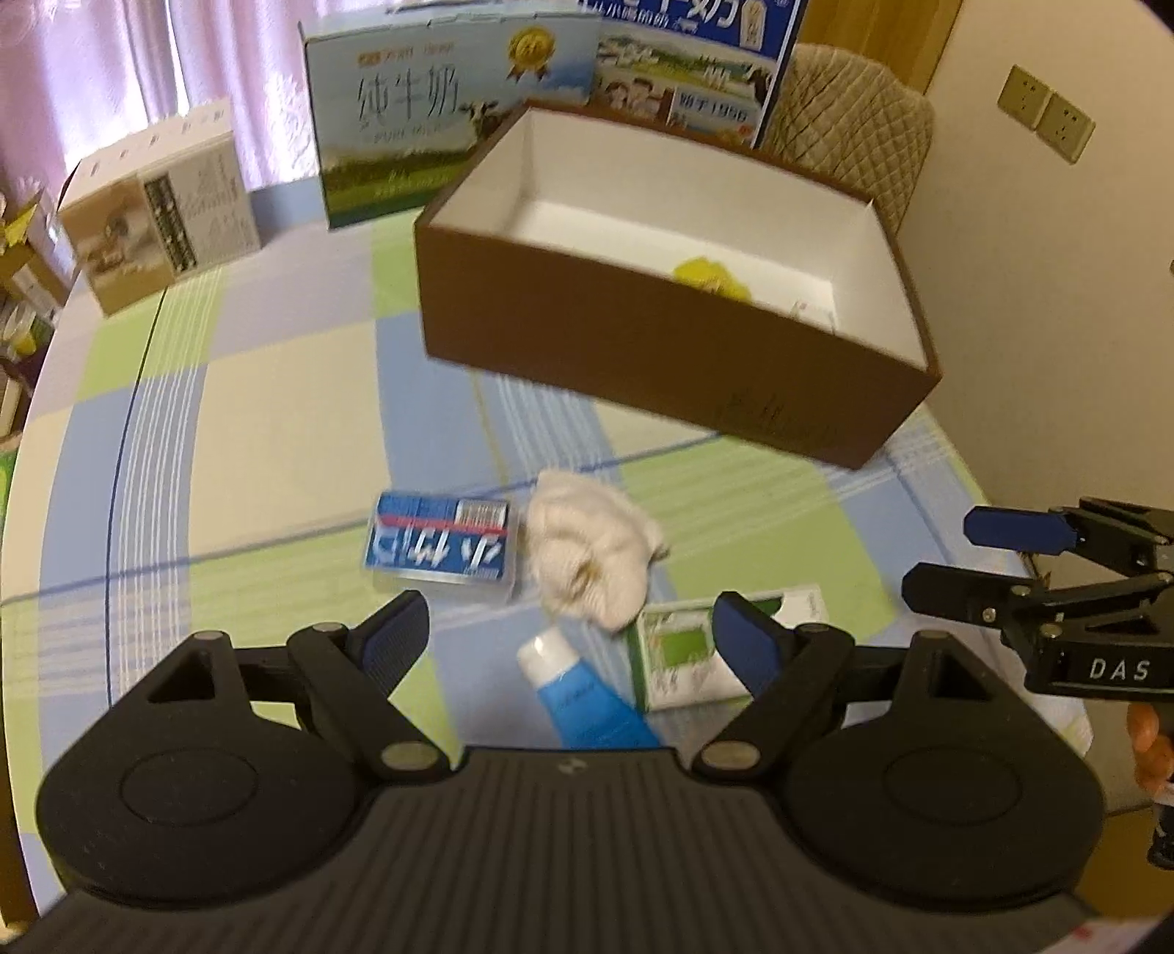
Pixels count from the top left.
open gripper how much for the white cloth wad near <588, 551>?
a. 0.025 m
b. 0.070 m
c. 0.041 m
b.
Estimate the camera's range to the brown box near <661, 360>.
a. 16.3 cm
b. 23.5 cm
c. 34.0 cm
c.
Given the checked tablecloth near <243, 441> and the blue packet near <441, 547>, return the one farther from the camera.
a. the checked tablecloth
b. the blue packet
a.
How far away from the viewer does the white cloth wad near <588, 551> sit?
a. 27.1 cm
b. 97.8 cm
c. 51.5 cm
a.
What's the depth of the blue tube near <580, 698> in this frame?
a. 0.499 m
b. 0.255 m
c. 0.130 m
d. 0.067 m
b.
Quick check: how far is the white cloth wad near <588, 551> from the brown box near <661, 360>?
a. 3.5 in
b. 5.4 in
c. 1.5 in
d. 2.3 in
b.
